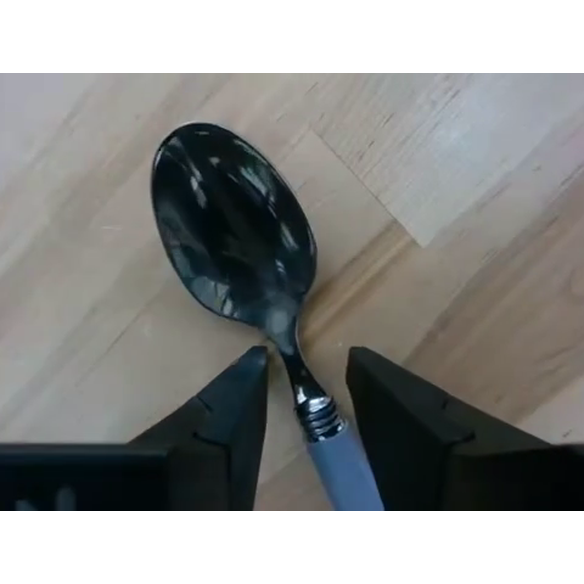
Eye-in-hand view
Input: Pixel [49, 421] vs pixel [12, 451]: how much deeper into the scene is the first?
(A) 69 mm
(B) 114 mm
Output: A
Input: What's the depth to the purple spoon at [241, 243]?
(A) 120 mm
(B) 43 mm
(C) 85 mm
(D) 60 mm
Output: C
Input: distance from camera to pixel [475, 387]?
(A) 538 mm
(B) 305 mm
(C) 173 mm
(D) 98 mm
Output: D
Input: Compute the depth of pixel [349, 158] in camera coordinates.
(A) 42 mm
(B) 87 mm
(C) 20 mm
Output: B
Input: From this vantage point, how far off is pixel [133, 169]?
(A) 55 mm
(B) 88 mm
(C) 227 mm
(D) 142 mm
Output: B
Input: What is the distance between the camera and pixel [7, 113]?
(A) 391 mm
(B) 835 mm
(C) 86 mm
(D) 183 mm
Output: C
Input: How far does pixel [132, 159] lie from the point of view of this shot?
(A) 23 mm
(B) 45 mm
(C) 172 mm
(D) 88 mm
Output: D
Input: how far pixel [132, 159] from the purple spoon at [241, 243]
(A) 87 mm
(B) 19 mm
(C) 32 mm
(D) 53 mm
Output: C
